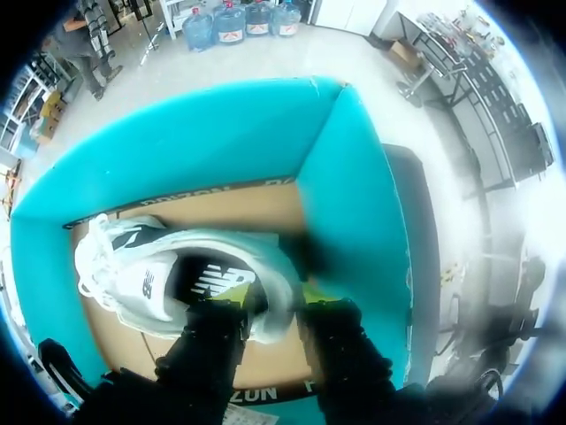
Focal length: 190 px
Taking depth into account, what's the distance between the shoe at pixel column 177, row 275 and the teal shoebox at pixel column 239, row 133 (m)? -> Just about 0.136 m.
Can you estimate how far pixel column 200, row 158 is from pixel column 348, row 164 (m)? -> I'd say 0.102 m.
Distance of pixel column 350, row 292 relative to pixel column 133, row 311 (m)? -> About 0.167 m, straight-line.
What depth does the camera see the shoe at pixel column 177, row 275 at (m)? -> Roughly 0.151 m from the viewpoint.
